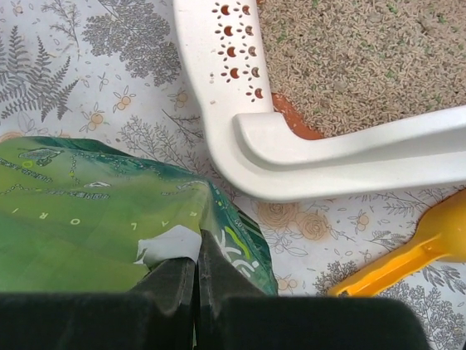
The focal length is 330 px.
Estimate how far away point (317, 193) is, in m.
0.226
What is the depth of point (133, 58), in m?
0.353
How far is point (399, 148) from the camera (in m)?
0.199
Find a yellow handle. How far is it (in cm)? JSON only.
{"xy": [411, 256], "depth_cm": 30.9}
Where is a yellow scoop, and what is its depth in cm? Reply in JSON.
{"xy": [439, 238], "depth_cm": 30.3}
